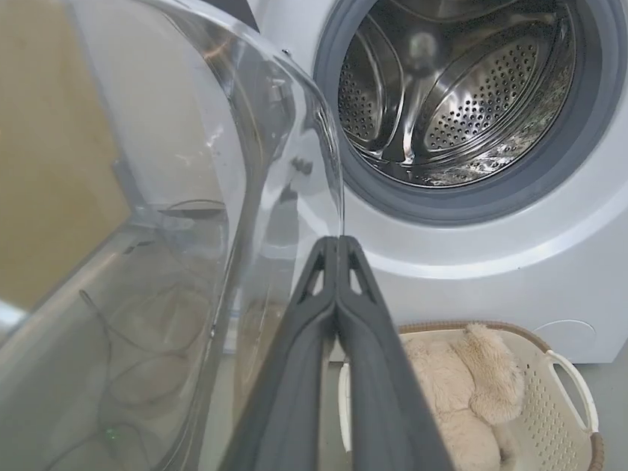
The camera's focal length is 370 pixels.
I want the depth gap: how far behind point [439, 295] is point [426, 3] (m)? Return JSON. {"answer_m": 0.106}
Checking: how far is point [511, 436] from point [551, 182] (m)? Return JSON. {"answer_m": 0.366}
What's the camera's distance to point [436, 191] (m)? Return JSON. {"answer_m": 0.489}
If I'm looking through this camera, how far away is point [551, 182] (m)? Return JSON. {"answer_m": 0.427}
Check whether the distance from the camera to point [511, 436] is below 0.97 meters. Return JSON. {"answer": true}
